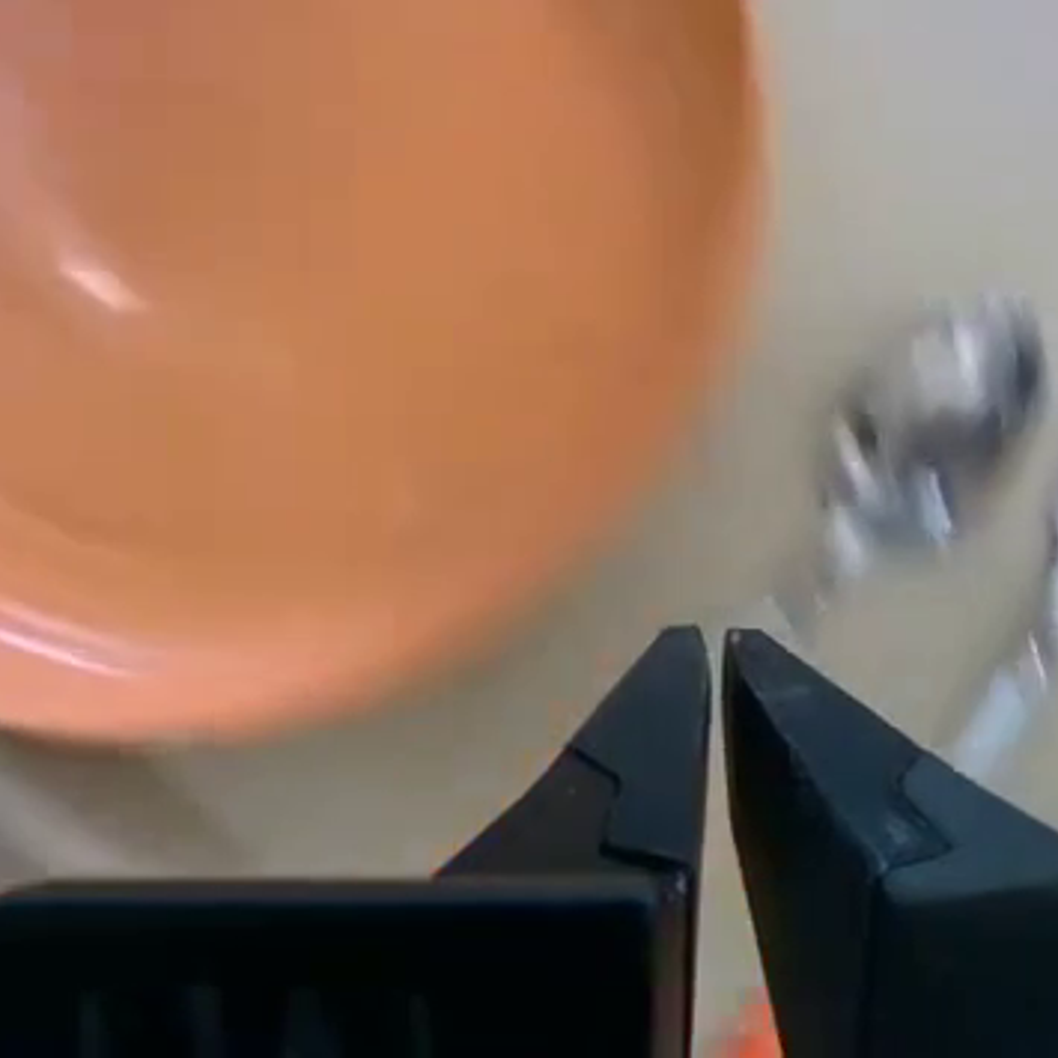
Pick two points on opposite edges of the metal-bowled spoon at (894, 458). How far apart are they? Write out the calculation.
Physical size ≈ 3.6 cm
Endpoints: (833, 420), (972, 507)
Size in the image = √((972 − 833)² + (507 − 420)²) = 164 px
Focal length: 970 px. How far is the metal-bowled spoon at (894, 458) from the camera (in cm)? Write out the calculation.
Depth = focal length × physical size / size in the image = 970 × 3.6 / 164 = 21.3 cm
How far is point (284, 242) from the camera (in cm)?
21.8
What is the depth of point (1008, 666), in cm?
20.9
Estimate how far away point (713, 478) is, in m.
0.21
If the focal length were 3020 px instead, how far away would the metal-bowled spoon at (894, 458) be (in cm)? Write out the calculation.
Depth = focal length × physical size / size in the image = 3020 × 3.6 / 164 = 66.3 cm
